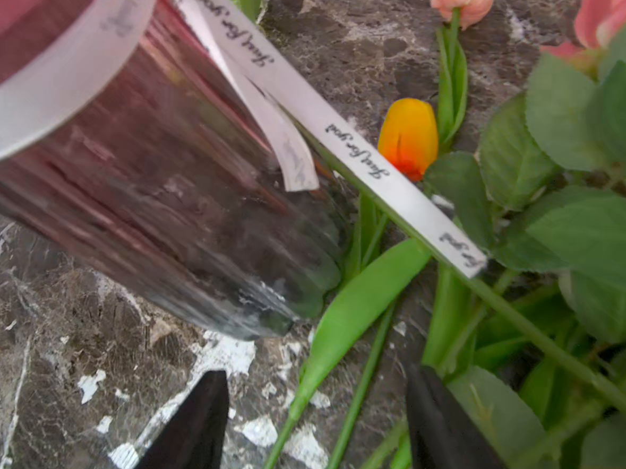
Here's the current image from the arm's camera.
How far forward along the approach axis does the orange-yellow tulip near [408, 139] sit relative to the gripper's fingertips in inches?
4.9 inches.
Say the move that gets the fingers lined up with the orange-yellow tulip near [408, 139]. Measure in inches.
Right by 2.0 inches, up by 0.9 inches.
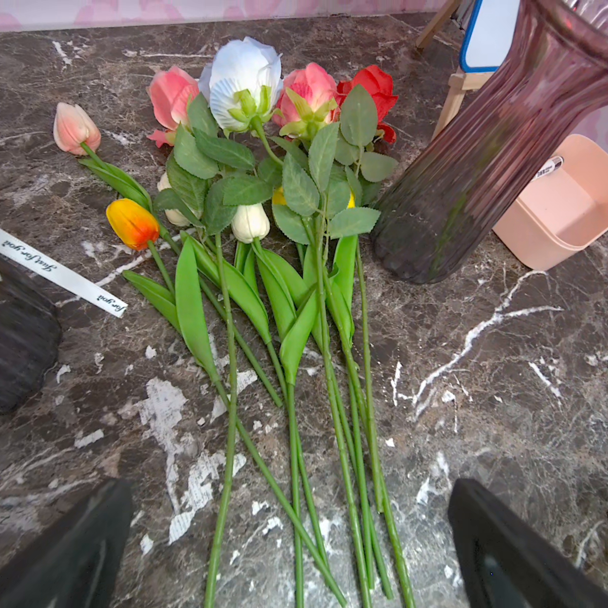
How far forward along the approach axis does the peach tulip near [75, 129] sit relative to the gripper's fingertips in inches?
11.0 inches.
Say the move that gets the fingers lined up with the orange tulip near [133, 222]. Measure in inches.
Left by 5.1 inches, up by 0.6 inches.
